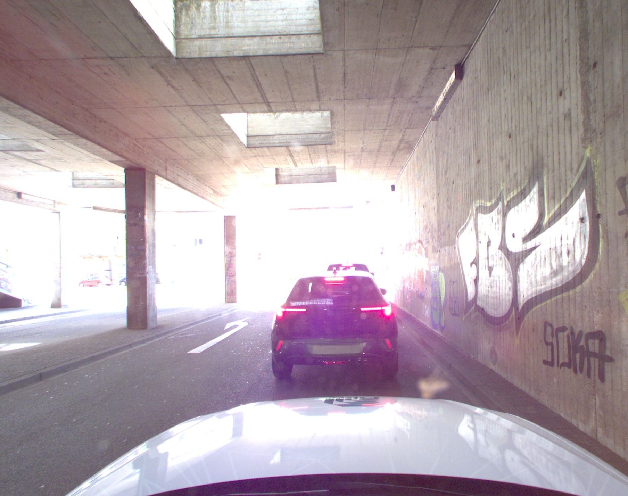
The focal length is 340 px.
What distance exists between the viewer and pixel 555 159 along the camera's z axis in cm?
309

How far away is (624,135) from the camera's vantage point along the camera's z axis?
229cm

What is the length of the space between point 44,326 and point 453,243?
12.4 m

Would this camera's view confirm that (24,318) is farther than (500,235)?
Yes

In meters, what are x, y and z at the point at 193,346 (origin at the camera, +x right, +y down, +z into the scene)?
(-2.40, 2.01, 7.07)

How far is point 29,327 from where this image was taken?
11160 millimetres

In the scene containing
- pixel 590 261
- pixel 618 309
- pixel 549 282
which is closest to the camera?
pixel 618 309

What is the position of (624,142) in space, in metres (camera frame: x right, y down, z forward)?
(2.29, -0.77, 2.30)

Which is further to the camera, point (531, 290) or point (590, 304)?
point (531, 290)

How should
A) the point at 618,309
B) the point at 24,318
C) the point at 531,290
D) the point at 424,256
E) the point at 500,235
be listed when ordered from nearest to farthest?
the point at 618,309
the point at 531,290
the point at 500,235
the point at 424,256
the point at 24,318

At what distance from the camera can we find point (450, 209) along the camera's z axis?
634 centimetres

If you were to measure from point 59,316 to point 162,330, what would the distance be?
882 centimetres

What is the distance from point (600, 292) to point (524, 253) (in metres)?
1.23

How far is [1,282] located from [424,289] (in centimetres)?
1805

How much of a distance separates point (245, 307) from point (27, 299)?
426 inches

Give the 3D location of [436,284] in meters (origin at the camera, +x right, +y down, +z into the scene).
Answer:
(2.78, 0.82, 7.25)

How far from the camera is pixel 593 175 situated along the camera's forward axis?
256 centimetres

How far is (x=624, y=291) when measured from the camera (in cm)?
225

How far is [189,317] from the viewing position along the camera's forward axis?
1090cm

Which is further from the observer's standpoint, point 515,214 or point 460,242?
point 460,242

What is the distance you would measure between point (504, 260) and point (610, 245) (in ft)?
5.81

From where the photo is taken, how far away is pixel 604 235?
96.2 inches

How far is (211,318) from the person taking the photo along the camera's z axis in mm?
11205
